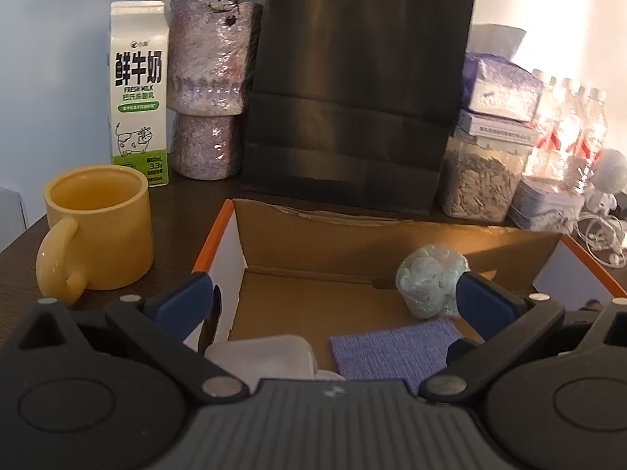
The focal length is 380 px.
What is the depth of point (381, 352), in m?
0.251
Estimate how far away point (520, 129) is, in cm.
43.1
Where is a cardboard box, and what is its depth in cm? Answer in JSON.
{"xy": [389, 236], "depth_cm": 32.7}
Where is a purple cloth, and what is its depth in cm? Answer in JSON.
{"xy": [397, 348], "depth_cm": 25.3}
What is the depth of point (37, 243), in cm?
29.8
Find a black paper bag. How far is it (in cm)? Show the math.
Position in the image: (358, 79)
Edge pixels: (255, 61), (461, 95)
Apparent span = √((461 − 255)² + (95 − 61)²) = 209 px
Actual span ≈ 25.6 cm
Depth = focal length × actual span ÷ apparent span = 380 × 25.6 ÷ 209 = 46.5 cm
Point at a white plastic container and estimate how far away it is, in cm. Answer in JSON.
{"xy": [264, 357], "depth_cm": 18.1}
